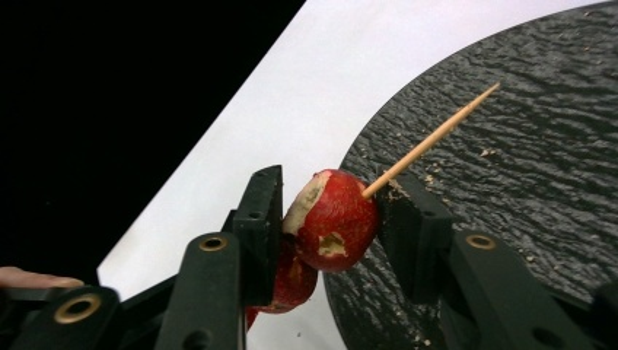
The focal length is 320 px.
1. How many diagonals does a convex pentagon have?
A convex pentagon has five diagonals.
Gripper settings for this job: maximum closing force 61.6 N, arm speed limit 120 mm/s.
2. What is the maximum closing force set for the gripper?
61.6 N
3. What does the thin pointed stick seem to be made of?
It seems to be made of wood or bamboo.
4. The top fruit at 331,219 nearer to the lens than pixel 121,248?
Yes
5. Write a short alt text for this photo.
A dark robotic gripper holds round red pieces threaded on a pointed stick near a dark, textured round surface.
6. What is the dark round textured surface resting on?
It appears to be resting on a white surface.
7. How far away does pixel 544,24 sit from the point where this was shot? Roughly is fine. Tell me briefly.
I'd say 7 inches.
